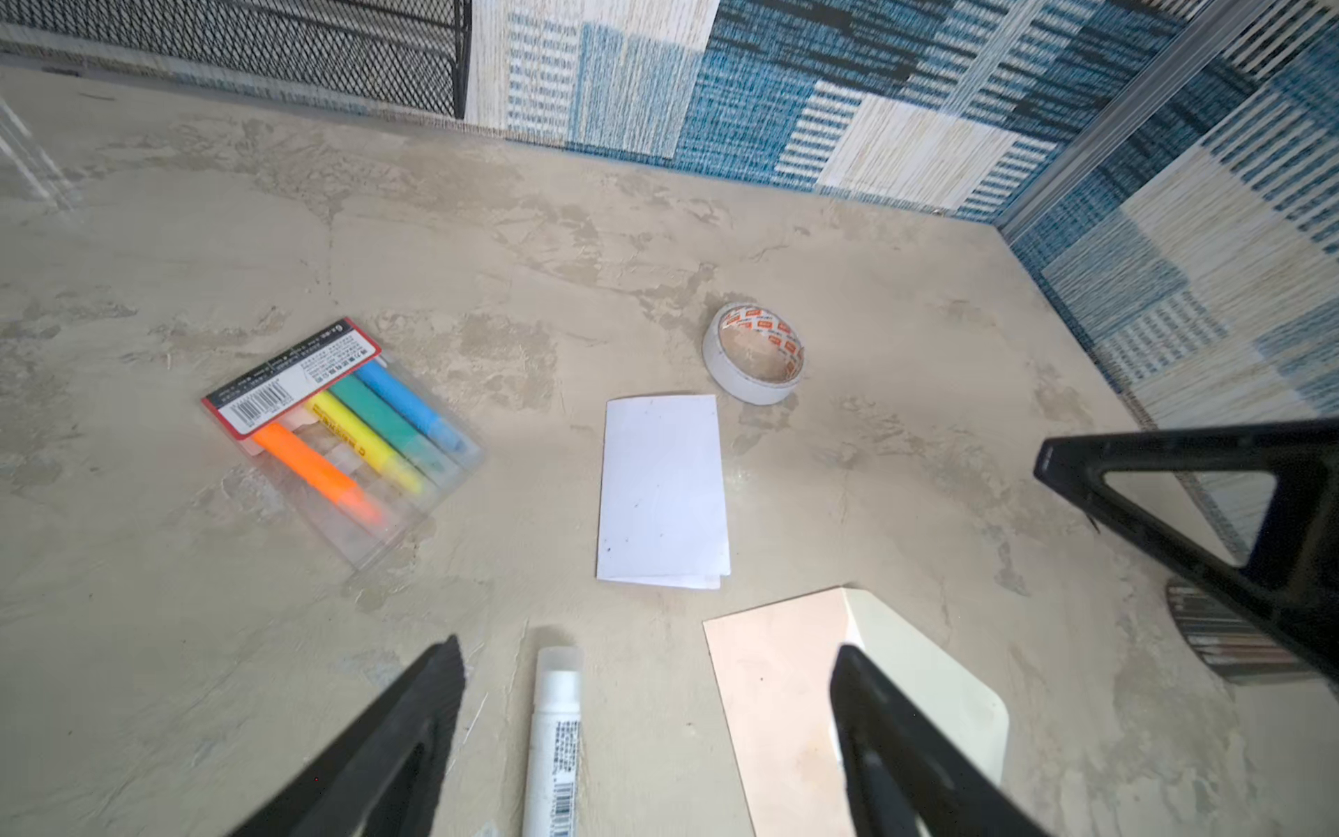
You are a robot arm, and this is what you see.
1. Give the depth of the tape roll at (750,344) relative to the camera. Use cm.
44.1 cm
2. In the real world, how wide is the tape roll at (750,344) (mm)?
96 mm
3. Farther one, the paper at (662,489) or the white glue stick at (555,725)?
the paper
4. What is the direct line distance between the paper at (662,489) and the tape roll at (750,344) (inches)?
7.2 in
